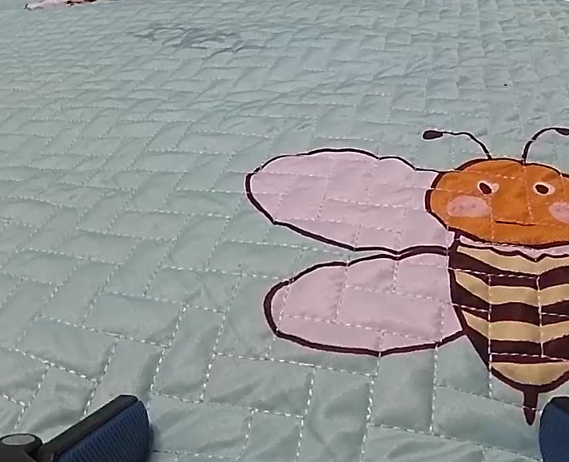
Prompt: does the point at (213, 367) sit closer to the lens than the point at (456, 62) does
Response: Yes

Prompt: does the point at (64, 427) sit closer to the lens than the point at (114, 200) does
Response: Yes

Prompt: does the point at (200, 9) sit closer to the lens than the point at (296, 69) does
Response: No

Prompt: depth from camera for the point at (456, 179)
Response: 21.8 centimeters

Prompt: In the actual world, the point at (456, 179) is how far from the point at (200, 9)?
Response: 32.1 centimeters

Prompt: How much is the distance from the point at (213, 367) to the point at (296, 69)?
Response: 21.6 centimeters

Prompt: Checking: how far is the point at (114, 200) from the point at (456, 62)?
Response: 21.4 centimeters

